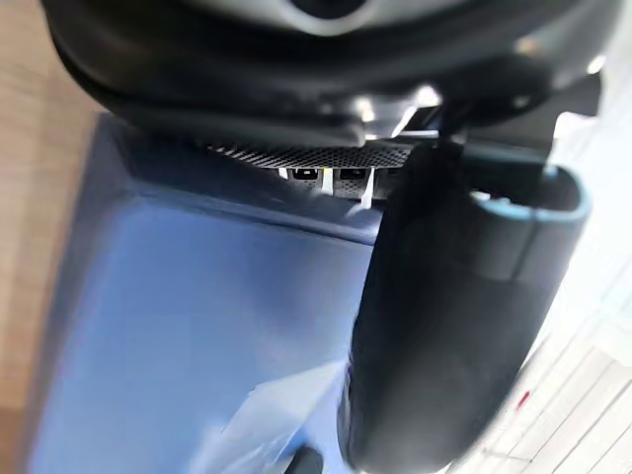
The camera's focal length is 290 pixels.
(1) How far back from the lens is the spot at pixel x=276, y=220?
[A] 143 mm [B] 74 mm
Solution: B
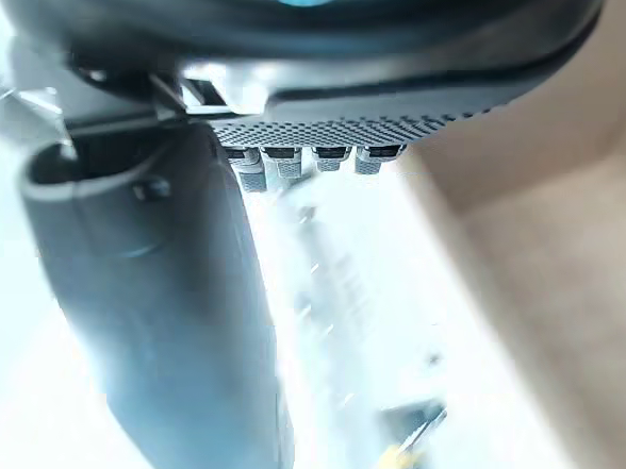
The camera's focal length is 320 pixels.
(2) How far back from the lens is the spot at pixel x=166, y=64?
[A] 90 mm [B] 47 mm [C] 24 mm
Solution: B
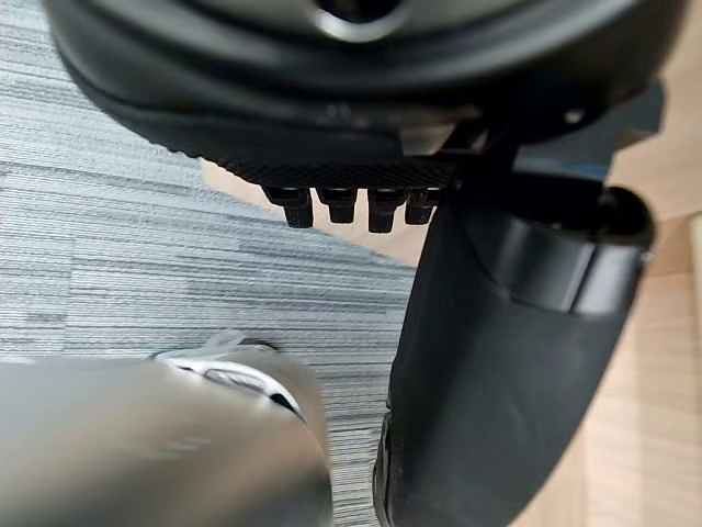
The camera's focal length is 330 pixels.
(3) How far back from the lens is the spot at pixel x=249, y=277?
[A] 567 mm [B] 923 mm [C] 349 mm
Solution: A
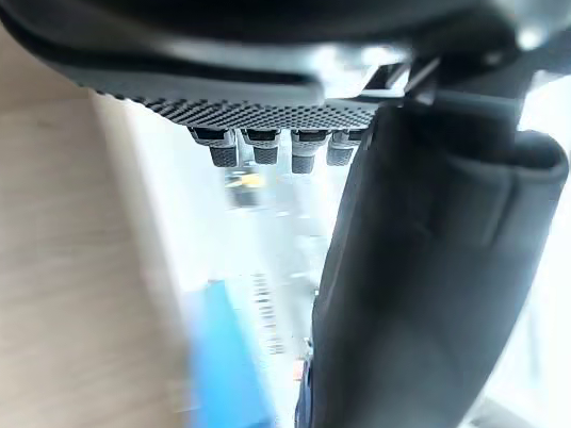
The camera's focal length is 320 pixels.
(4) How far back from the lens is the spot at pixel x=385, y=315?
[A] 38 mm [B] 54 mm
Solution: B
